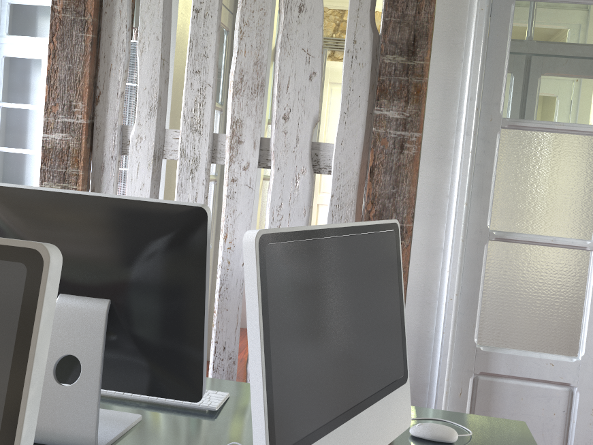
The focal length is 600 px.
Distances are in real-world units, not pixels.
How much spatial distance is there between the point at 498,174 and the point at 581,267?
447 millimetres

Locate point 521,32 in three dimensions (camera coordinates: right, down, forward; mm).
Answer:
(812, -684, 2124)

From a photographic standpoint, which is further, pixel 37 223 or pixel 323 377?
pixel 37 223

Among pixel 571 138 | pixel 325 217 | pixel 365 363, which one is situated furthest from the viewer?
pixel 325 217

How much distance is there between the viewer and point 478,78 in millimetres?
2090

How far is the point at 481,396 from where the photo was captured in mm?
2258

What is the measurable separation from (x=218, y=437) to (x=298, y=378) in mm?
458

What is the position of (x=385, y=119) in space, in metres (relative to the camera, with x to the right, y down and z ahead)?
(0.32, -0.37, 2.17)

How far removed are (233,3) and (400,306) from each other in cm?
291

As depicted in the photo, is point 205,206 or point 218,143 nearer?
point 205,206

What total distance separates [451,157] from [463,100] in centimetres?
20

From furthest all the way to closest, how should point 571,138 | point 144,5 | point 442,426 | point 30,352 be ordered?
1. point 144,5
2. point 571,138
3. point 442,426
4. point 30,352

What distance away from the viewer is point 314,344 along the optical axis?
94 cm

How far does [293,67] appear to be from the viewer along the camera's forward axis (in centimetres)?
225

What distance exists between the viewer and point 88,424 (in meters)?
1.15

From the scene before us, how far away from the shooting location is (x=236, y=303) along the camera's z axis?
7.74ft

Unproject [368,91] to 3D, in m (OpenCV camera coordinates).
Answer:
(0.27, -0.48, 2.21)

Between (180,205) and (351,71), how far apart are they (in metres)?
1.26

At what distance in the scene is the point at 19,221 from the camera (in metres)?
1.21

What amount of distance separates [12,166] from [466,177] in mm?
5490

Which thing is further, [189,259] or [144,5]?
[144,5]

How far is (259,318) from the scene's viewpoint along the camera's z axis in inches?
32.7

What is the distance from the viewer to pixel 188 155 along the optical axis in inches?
92.1
